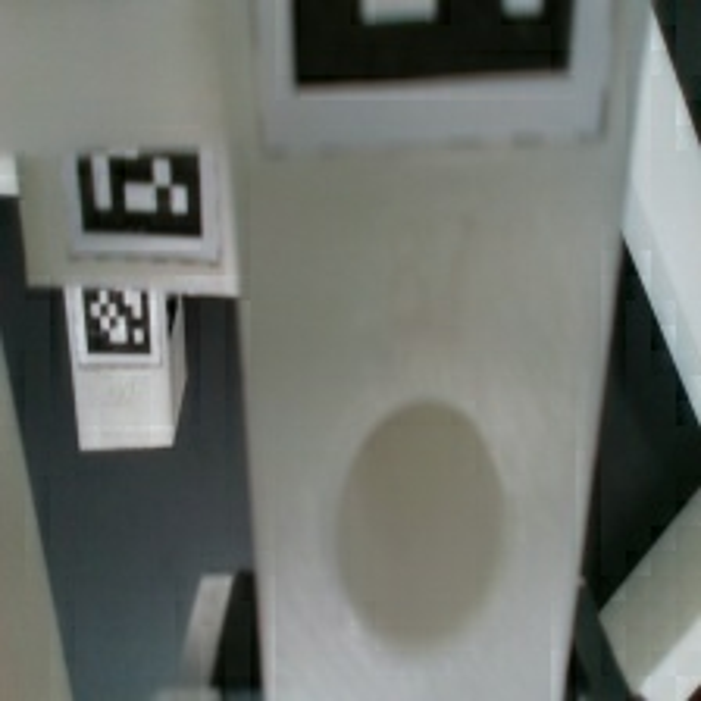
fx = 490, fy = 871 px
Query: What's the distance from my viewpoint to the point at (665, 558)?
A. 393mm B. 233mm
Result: B. 233mm
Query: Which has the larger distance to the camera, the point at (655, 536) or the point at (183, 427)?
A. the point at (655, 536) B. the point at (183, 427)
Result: A. the point at (655, 536)
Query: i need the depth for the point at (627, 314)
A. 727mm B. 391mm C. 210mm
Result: C. 210mm
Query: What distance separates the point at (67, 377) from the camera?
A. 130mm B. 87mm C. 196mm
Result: C. 196mm
